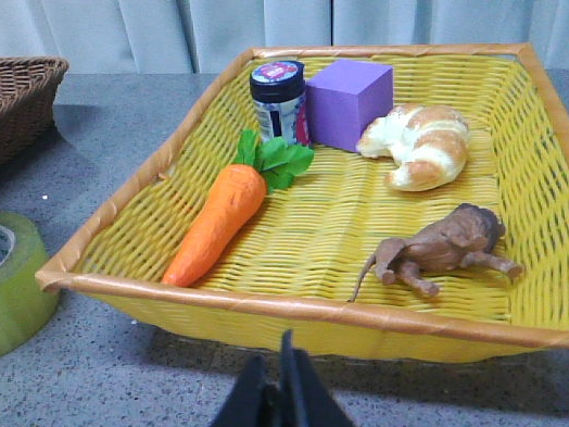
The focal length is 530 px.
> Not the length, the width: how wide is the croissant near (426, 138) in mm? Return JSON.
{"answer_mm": 95}
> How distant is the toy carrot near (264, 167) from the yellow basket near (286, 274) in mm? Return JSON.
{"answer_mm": 120}
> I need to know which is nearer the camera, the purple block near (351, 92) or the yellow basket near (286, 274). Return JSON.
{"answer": "yellow basket"}
